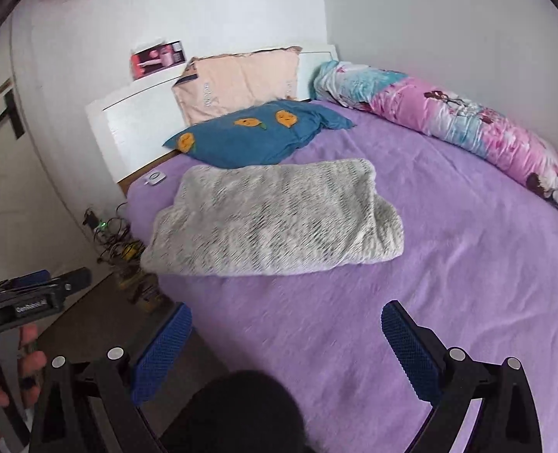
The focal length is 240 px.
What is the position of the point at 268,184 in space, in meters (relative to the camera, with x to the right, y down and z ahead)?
(-0.022, -0.086, 0.486)

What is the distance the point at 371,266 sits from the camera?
0.44m

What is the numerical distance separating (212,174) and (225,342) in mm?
381

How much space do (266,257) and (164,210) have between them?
0.30 m

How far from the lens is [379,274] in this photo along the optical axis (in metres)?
0.42

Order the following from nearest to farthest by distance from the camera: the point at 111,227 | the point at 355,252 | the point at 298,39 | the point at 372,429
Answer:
the point at 372,429 < the point at 355,252 < the point at 111,227 < the point at 298,39

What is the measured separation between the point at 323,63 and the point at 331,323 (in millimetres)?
1456

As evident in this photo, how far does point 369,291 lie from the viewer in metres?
0.40

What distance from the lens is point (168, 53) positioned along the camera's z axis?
0.72 m

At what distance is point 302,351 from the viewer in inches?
13.54

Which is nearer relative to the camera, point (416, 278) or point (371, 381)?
point (371, 381)

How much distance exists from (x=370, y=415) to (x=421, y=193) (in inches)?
22.88

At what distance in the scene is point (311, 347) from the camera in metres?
0.34

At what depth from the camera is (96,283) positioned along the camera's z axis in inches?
42.12

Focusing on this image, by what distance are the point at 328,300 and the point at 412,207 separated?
346mm

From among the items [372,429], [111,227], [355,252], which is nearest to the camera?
[372,429]

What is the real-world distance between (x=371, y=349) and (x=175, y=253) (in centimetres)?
40.4

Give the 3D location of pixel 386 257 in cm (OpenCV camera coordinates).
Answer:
(18.9, 5.3, 39.0)

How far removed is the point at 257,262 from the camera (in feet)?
1.36

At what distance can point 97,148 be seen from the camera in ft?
2.50

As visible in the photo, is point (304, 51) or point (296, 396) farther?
point (304, 51)

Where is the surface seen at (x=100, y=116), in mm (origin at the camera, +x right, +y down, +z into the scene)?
(-710, -449, 677)

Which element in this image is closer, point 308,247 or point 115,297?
point 308,247
